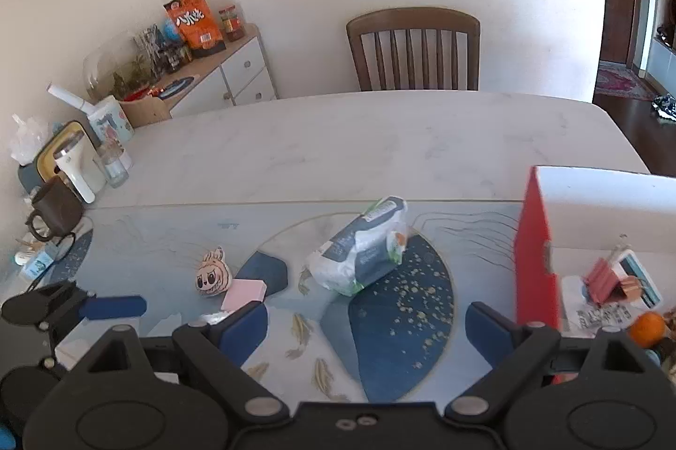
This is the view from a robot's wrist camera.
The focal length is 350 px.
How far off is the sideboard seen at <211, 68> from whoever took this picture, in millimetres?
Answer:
The sideboard seen at <211, 68> sits about 925 millimetres away.
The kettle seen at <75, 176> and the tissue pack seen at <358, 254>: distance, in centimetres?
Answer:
Around 62.6 centimetres, point to point.
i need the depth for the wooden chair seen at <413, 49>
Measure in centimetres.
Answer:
It's roughly 111.8 centimetres from the lens.
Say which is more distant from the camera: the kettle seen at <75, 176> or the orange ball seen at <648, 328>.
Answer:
The kettle is the more distant one.
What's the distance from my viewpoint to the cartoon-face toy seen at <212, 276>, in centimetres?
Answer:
About 35.5 centimetres from the camera.
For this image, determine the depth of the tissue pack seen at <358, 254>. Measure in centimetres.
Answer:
Close to 31.6 centimetres.
